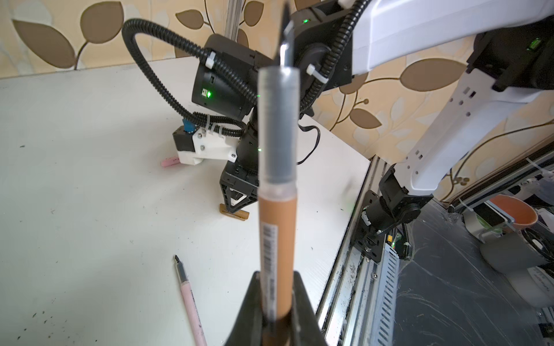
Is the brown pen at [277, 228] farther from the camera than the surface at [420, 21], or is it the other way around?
surface at [420, 21]
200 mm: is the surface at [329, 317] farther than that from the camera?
yes
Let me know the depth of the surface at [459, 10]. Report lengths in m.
0.166
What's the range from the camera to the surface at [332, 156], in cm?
60.5
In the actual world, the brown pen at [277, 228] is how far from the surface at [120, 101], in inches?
21.7
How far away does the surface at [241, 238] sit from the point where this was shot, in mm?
346
